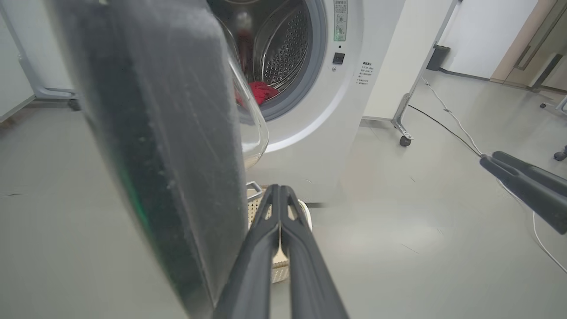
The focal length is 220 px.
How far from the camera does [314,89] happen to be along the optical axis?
1.529 feet

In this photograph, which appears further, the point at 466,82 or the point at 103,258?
the point at 466,82

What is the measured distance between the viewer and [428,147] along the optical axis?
45.63 inches

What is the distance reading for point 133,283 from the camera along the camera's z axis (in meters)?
0.471

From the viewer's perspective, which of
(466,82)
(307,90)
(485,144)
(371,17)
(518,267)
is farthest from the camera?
(466,82)

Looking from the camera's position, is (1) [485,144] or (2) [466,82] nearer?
(1) [485,144]

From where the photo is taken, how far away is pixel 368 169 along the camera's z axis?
93.3 centimetres

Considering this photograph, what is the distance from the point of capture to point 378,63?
0.428m

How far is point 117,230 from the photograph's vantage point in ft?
1.834

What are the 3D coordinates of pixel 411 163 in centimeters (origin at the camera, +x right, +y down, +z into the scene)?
(61.0, -3.7, 101.4)

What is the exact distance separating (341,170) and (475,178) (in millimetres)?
841

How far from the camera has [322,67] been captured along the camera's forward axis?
17.21 inches

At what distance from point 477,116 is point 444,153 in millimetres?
929

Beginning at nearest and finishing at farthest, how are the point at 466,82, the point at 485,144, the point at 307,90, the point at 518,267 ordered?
the point at 307,90 → the point at 518,267 → the point at 485,144 → the point at 466,82

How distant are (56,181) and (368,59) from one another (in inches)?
37.46

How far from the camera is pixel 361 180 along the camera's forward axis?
2.850 ft

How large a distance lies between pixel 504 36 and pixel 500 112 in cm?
136.5

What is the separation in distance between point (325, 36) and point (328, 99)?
0.127 metres

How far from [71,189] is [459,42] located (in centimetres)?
358.4

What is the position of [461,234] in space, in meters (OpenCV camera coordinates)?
(0.615, 0.216, 0.721)

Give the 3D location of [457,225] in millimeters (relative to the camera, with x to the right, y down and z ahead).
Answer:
(623, 192, 750)

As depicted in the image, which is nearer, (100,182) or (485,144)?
(100,182)

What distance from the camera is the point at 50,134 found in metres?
0.815
